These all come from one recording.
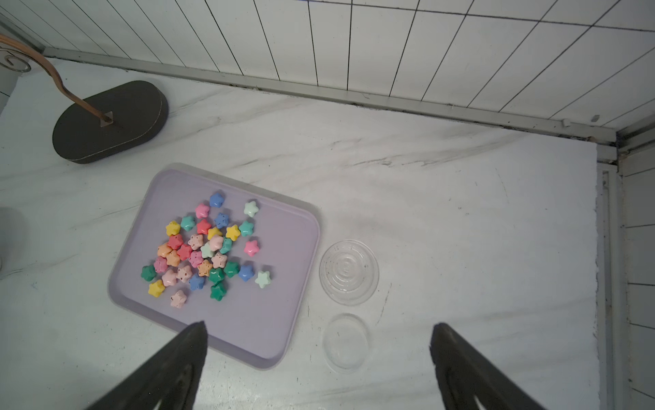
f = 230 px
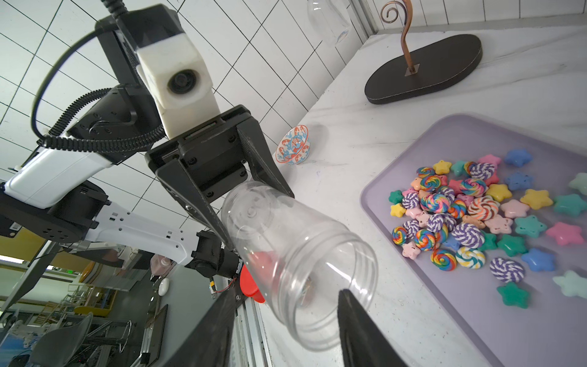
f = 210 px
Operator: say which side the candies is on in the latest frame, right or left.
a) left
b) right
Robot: b
